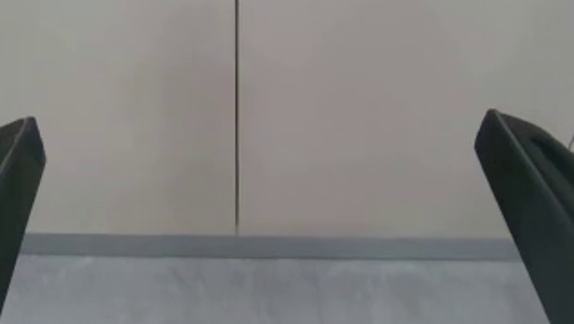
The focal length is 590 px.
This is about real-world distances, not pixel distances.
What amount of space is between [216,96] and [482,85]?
11.70 inches

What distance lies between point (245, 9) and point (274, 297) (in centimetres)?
49.4

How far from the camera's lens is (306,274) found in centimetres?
96.4

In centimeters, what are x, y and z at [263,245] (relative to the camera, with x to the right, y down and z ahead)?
(-4.2, 13.2, 95.1)

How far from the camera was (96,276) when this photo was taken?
3.071 feet

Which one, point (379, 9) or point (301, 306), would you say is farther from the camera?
point (301, 306)

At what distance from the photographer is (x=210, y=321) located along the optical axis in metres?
0.889

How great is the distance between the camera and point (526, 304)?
3.065ft

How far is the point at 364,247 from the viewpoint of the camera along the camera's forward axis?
3.167 feet

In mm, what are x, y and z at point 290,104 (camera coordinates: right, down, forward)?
(1, -68, 684)

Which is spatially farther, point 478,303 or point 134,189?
point 478,303

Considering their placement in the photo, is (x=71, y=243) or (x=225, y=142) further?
(x=71, y=243)

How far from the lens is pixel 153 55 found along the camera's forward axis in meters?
0.629

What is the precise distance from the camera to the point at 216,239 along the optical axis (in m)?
0.930

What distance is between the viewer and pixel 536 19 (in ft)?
2.060

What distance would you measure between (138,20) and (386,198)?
0.399 meters

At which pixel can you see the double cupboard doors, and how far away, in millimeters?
[241, 9], 599 millimeters

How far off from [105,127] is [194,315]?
35.1cm
